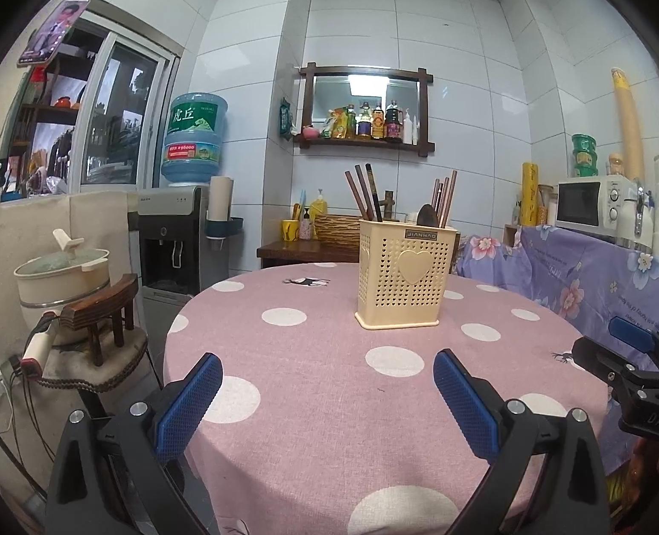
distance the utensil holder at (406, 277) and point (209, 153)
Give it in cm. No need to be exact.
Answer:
93
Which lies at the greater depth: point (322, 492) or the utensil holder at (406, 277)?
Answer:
utensil holder at (406, 277)
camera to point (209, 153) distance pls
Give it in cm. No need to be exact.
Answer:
91
